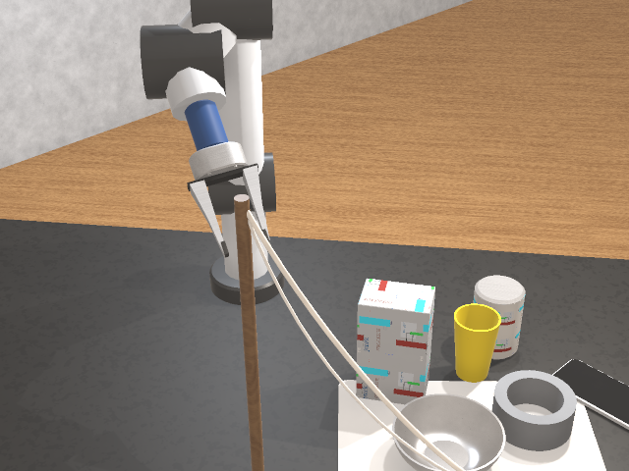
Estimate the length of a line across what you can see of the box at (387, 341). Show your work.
Actual size: about 10.1 cm
Edges: (357, 339), (431, 344)
Size in the image = sqrt((431 - 357)^2 + (344 - 339)^2) = 74 px
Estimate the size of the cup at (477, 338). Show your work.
Actual size: about 11.3 cm
Edges: (477, 304), (477, 382)
Size in the image = 382 - 304 = 78 px
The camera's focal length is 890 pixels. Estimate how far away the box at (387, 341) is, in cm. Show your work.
Distance = focal length * actual size / size in the image = 890 * 10.1 / 74 = 121.5 cm
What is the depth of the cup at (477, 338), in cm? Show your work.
Distance = focal length * actual size / size in the image = 890 * 11.3 / 78 = 128.9 cm
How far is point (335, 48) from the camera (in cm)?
449.3
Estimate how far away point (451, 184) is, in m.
3.238
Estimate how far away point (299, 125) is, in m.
3.704
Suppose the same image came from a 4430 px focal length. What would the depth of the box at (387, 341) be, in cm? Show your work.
Distance = focal length * actual size / size in the image = 4430 * 10.1 / 74 = 604.6 cm
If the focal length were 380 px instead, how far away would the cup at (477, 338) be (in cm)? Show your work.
Distance = focal length * actual size / size in the image = 380 * 11.3 / 78 = 55.1 cm
